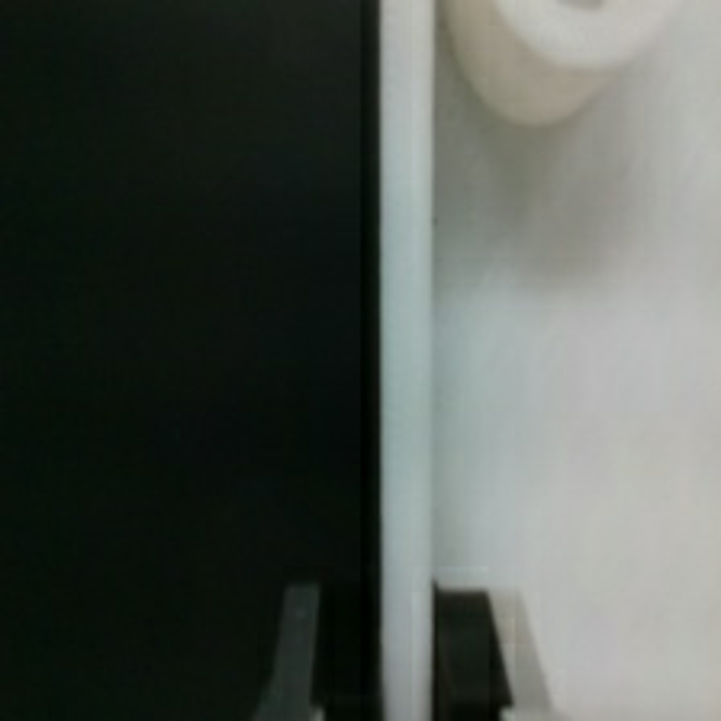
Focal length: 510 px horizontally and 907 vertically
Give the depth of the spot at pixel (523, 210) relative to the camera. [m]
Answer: 0.089m from the camera.
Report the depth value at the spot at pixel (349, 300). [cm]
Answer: Somewhere near 10.5cm.
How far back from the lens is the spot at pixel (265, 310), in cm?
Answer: I'd say 10.6cm.
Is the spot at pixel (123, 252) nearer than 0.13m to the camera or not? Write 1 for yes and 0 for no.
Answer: 1
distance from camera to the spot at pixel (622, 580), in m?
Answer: About 0.091m.
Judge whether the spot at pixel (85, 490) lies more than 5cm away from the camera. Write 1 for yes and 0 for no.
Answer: 1
